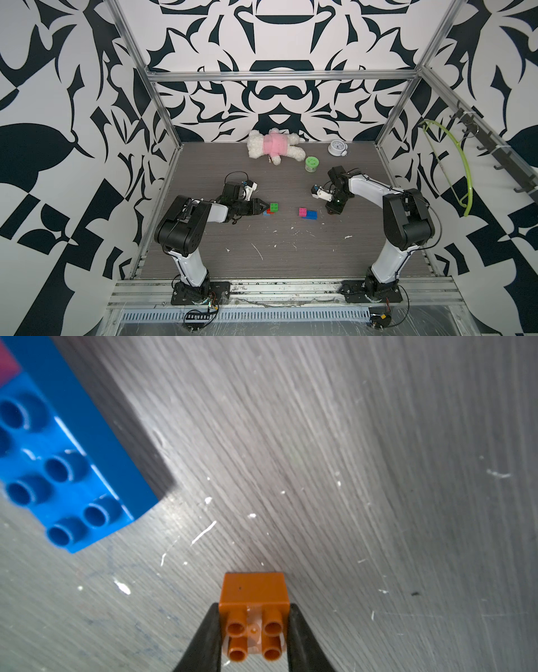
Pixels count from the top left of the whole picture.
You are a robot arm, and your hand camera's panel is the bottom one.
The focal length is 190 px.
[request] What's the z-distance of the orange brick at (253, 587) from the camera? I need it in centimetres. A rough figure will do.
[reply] about 9 cm
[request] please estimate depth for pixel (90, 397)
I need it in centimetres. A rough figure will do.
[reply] about 7 cm
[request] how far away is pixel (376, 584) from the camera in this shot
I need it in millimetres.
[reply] about 102 mm
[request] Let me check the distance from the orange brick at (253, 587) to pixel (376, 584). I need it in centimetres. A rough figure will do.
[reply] about 7 cm
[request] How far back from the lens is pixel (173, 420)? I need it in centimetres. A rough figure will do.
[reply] about 7 cm
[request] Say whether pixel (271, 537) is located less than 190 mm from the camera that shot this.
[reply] yes
